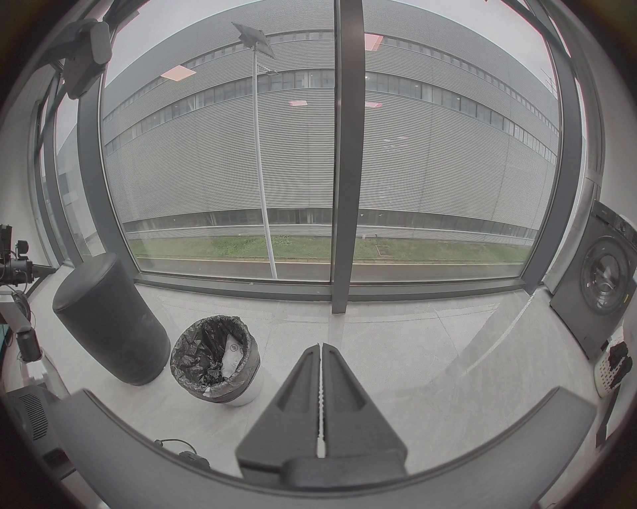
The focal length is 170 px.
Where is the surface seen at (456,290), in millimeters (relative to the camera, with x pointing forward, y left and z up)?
(773, -755, -189)

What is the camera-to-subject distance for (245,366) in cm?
34.4

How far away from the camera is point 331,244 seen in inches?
29.66

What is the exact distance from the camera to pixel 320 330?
0.697m

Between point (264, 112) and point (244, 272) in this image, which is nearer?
point (264, 112)

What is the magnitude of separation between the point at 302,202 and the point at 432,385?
846 mm

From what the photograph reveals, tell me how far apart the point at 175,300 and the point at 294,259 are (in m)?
0.741

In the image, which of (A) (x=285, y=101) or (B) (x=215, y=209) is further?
(B) (x=215, y=209)

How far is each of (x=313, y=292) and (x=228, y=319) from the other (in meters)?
0.442

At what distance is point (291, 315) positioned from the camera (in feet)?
2.483

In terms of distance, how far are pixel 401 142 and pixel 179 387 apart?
121.2 centimetres

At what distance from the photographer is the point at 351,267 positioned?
62.1 cm

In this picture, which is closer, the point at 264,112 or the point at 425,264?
the point at 264,112

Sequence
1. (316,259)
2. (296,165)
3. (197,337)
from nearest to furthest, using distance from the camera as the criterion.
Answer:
(197,337) → (296,165) → (316,259)

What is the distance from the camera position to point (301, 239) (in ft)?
2.507

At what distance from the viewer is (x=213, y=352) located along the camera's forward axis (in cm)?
43.8

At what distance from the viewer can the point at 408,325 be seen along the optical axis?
0.678 meters

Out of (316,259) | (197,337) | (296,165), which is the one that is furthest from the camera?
(316,259)

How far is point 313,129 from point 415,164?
40.1 cm

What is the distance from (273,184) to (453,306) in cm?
104.0

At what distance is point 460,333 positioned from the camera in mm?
601

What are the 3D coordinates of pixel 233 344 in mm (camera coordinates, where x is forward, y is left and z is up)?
(463, 256, -273)

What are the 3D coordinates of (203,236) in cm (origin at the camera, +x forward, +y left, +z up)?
(78.4, 57.5, 9.7)
